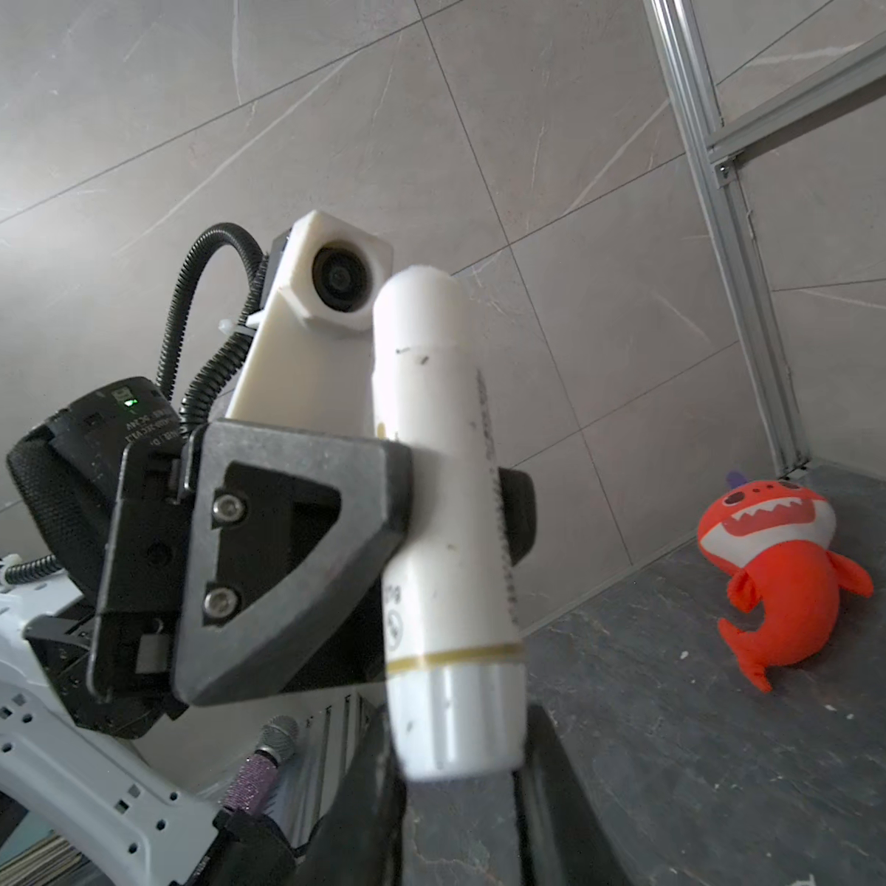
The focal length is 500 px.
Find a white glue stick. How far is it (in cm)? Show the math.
Pixel: (448, 585)
Edge pixels: (432, 268), (461, 777)
Apparent size = √((461 − 432)² + (777 − 268)²) = 510 px
True size ≈ 9.1 cm
Depth = focal length × true size / apparent size = 500 × 9.1 / 510 = 8.9 cm
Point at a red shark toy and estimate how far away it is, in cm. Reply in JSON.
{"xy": [768, 527], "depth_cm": 49.3}
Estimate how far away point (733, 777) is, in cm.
39.2
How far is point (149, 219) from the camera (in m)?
0.57
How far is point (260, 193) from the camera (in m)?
0.58
